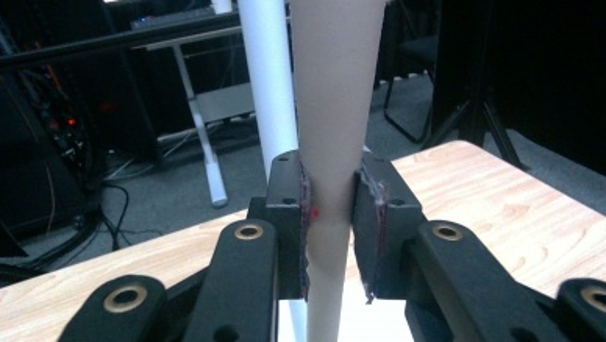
- How far back from the lens is pixel (345, 339)?
- Around 33 cm.
- Looking at this photo, what's the depth of the pale tapered handle at (333, 99)?
- Close to 8 cm.
- How far is pixel (422, 135) to the pale tapered handle at (333, 99)?
- Around 196 cm, point to point.
- camera to pixel (422, 135) distance pls
- The depth is 191 cm.
